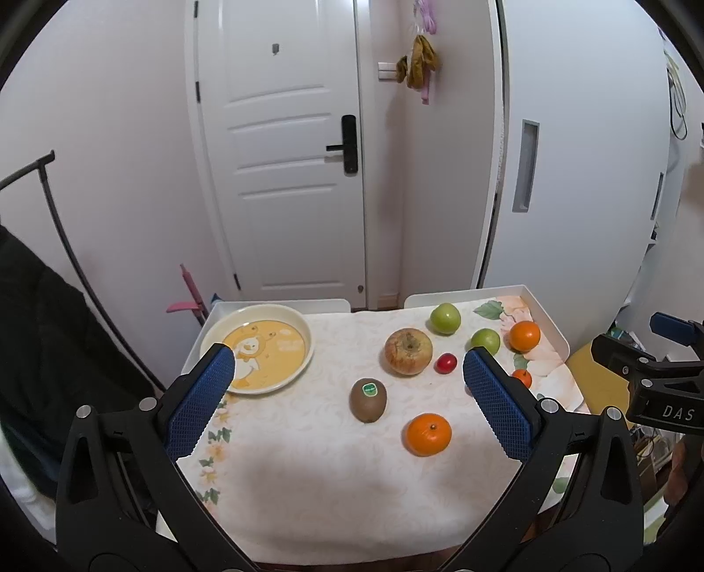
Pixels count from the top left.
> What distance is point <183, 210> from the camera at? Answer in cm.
approx. 102.3 cm
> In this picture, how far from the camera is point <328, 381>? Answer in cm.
approx. 38.3 cm
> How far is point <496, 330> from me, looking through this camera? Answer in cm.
approx. 44.4 cm
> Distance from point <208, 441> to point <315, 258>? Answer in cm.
approx. 119.1 cm
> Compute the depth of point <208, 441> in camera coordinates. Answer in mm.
approx. 283 mm
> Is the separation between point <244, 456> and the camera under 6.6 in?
no
